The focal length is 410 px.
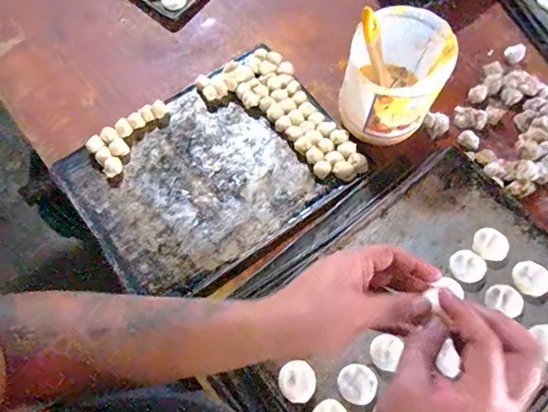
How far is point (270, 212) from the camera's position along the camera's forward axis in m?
0.666

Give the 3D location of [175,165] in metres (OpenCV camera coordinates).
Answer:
(-0.168, -0.069, 0.697)

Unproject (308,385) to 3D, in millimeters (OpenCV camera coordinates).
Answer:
(44, 225, 514)

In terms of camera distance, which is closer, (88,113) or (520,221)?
(520,221)

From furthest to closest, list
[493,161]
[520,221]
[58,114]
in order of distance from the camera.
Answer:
[58,114], [493,161], [520,221]

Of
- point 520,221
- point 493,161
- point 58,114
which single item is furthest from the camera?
point 58,114

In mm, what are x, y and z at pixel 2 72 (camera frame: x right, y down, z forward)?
(-508, -249, 764)

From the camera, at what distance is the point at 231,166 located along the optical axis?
69.9cm

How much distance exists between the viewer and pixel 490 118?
0.731 m

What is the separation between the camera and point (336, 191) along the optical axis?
26.47 inches

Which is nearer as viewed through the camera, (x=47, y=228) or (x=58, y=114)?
(x=47, y=228)

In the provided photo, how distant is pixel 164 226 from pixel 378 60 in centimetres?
43.0

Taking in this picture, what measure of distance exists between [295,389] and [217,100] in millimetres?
485

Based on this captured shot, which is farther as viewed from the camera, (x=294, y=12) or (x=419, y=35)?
(x=294, y=12)

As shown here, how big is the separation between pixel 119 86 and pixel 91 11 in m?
0.185

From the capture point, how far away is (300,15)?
817 millimetres

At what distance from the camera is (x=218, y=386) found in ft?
1.067

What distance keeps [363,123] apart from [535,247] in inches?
12.21

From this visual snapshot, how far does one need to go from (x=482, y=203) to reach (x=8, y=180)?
69.7 centimetres

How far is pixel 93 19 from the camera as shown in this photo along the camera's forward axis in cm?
83.7

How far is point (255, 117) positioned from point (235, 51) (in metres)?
0.175

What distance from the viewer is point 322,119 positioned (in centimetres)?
71.2

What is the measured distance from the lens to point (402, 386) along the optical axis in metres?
0.297
